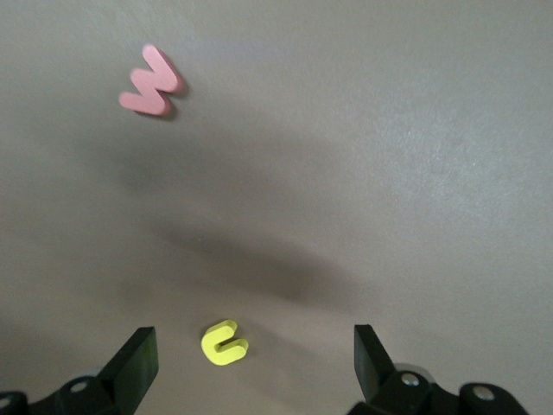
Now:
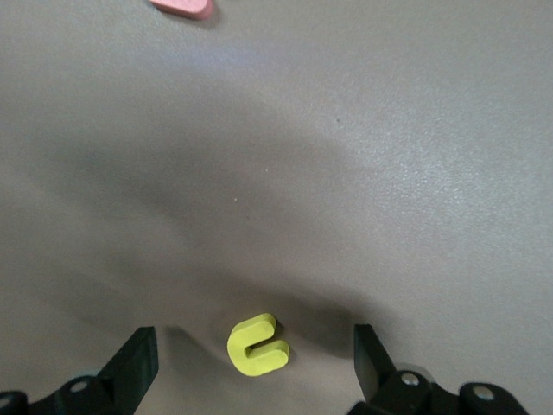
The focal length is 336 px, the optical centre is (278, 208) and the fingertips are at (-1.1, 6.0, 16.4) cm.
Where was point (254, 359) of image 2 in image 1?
[222, 352]
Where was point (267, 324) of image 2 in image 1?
[228, 328]
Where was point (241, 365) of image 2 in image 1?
[212, 357]
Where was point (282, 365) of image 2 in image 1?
[242, 356]
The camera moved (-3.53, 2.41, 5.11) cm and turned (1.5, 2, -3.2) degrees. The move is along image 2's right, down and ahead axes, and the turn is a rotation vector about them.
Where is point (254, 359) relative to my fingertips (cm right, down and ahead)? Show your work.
Match in image 1: (222, 352)
Lens distortion: small
Corrected for the turn = (222, 352) rotated by (-1.5, -2, 3.2) degrees = (201, 360)
Parallax in x = 201 - 254 = -53 px
Pixels from centre = 201 - 278 = -77 px
Depth = (focal length * move right - pixels from centre * move ahead) / parallax = (336 * (-3.53) - (-77) * 5.11) / (-53) = (-1186.08 - (-393.47)) / (-53) = -792.61 / (-53) = 15.0 cm
Right of the camera = (x - centre x) * depth / focal length = (254 - 278) * 15.0 / 336 = -1.1 cm
Down from the camera = (y - centre y) * depth / focal length = (359 - 208) * 15.0 / 336 = 6.7 cm
Offset = (right, down, depth) - fingertips = (-1.1, 6.7, 15.0) - (-1.1, 6.0, 16.4) = (0.0, 0.7, -1.4) cm
Between the fingers? yes
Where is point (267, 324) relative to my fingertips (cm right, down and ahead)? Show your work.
Match in image 1: (228, 328)
Lens distortion: small
Corrected for the turn = (228, 328) rotated by (-1.5, -2, 3.2) degrees = (208, 335)
Parallax in x = 208 - 267 = -59 px
Pixels from centre = 208 - 278 = -70 px
Depth = (focal length * move right - pixels from centre * move ahead) / parallax = (336 * (-3.53) - (-70) * 5.11) / (-59) = (-1186.08 - (-357.7)) / (-59) = -828.38 / (-59) = 14.0 cm
Right of the camera = (x - centre x) * depth / focal length = (267 - 278) * 14.0 / 336 = -0.5 cm
Down from the camera = (y - centre y) * depth / focal length = (324 - 208) * 14.0 / 336 = 4.8 cm
Offset = (right, down, depth) - fingertips = (-0.5, 4.8, 14.0) - (-1.1, 6.0, 16.4) = (0.6, -1.2, -2.4) cm
Between the fingers? maybe
